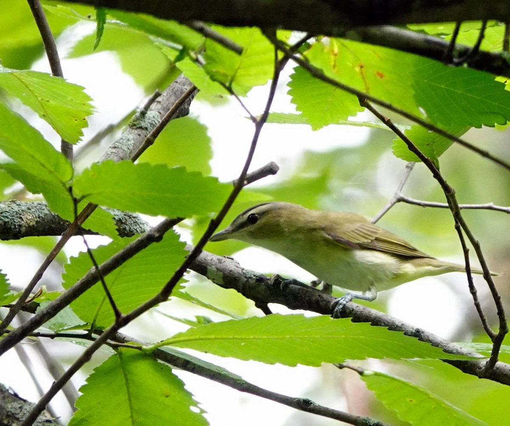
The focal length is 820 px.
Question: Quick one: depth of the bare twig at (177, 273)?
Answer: 306 millimetres

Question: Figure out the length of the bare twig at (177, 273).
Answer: 170 millimetres

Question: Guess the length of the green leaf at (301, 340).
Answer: 125 millimetres

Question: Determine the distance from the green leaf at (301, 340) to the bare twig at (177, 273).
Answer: 72 millimetres

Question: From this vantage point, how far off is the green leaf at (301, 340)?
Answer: 349 millimetres

